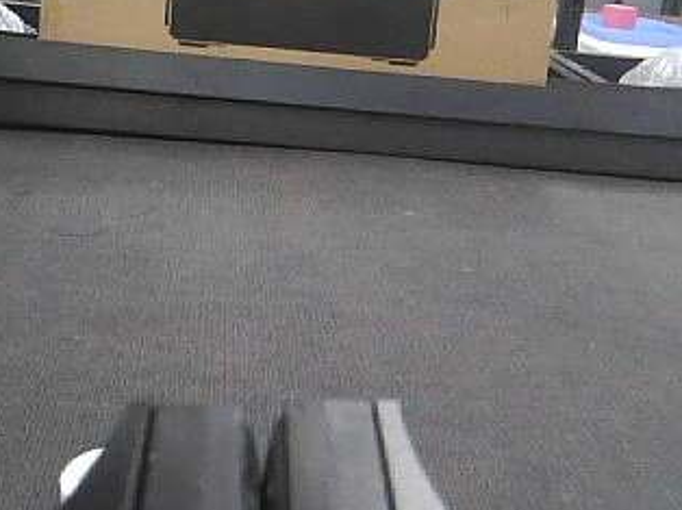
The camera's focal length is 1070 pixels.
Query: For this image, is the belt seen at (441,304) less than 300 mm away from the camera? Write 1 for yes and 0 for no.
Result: 0
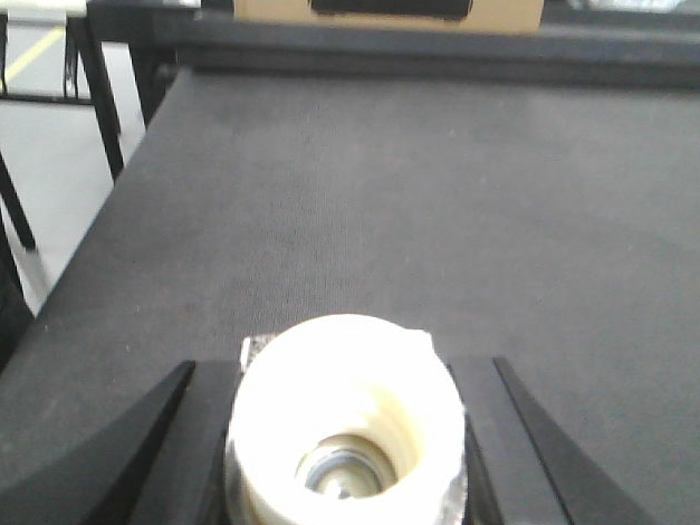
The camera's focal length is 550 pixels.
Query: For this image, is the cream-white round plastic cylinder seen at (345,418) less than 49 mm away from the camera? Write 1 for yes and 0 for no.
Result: 0
